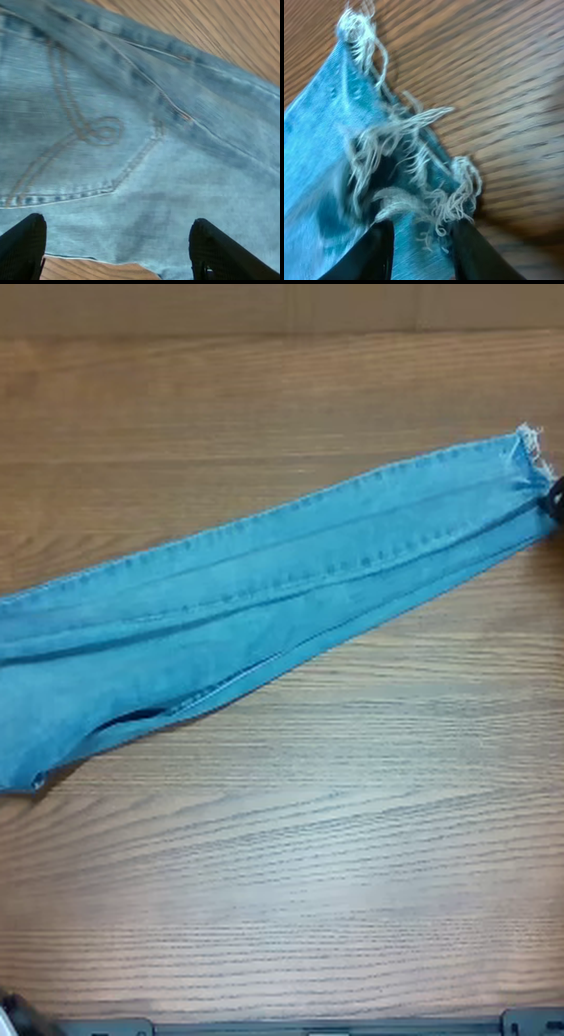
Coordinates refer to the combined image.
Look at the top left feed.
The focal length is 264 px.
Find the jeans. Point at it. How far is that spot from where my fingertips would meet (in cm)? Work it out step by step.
Where the fingertips would meet: at (117, 228), depth ~ 9.5 cm
Jeans: at (184, 151), depth ~ 24.8 cm
Forward = object depth - fingertip depth = 24.8 - 9.5 = 15.3 cm
Right of the fingertips ~ 6.2 cm
Down from the fingertips ~ -1.9 cm
Total distance = sqrt(forward**2 + right**2 + down**2) = sqrt(15.3**2 + 6.2**2 + (-1.9)**2) = 16.6 cm
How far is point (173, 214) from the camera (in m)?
0.26
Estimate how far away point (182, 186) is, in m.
0.26
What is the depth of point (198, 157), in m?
0.25
